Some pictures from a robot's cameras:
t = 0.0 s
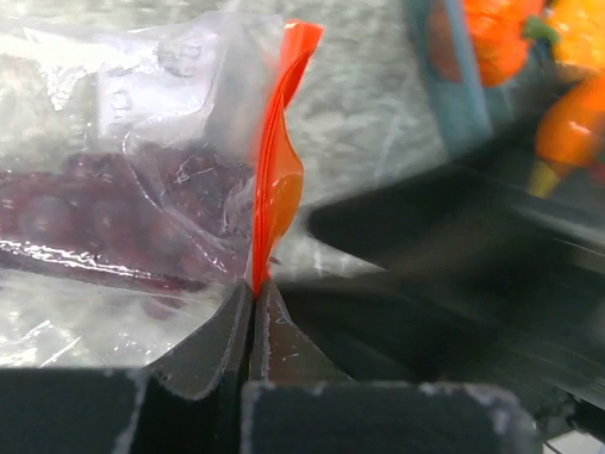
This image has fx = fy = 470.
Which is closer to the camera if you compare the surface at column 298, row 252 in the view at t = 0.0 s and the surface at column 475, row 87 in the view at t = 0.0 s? the surface at column 475, row 87 in the view at t = 0.0 s
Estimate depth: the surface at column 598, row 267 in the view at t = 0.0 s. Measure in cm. roughly 11.3 cm
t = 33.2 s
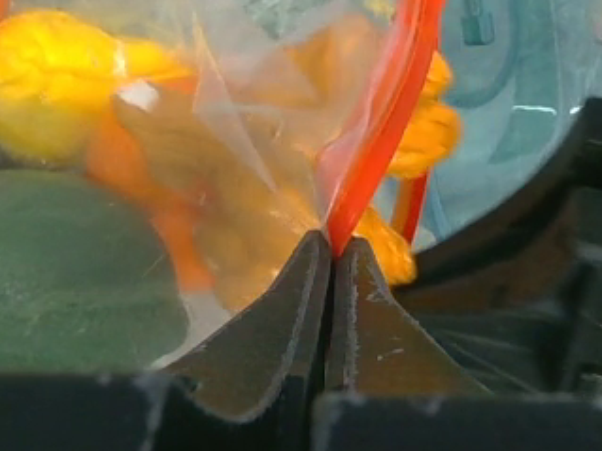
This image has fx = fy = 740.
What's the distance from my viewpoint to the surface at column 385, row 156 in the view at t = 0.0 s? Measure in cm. roughly 32.8 cm
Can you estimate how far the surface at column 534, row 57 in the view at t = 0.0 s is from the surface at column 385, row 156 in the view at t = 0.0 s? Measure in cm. roughly 13.7 cm
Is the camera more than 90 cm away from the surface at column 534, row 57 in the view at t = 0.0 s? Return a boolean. false
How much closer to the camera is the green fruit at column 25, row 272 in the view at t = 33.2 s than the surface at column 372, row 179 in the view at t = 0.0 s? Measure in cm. 8.1 cm
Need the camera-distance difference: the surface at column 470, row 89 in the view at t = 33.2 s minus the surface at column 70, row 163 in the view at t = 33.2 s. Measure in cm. roughly 20.5 cm
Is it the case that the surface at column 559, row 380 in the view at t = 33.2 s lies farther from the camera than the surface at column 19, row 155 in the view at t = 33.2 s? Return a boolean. false
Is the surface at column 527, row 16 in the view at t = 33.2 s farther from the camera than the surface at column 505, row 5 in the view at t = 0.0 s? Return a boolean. true
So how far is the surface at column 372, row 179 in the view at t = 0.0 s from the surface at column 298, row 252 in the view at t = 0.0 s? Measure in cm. roughly 7.2 cm
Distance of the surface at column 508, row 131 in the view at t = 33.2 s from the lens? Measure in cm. roughly 49.4 cm
